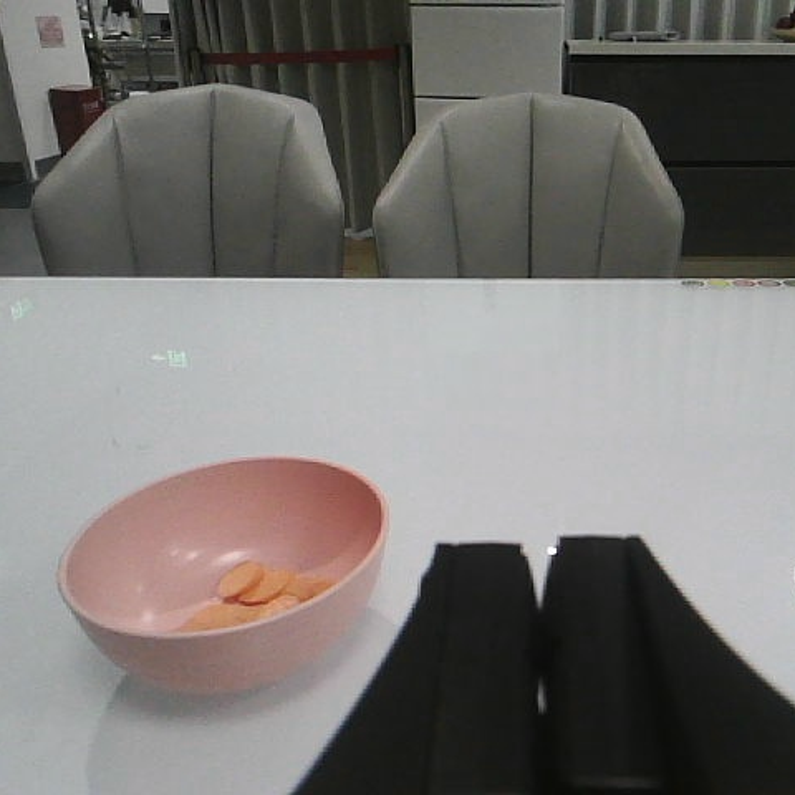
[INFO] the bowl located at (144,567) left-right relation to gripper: left
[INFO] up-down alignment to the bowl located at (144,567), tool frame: down: 0.15 meters
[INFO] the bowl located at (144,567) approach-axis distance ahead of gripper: 0.23 meters
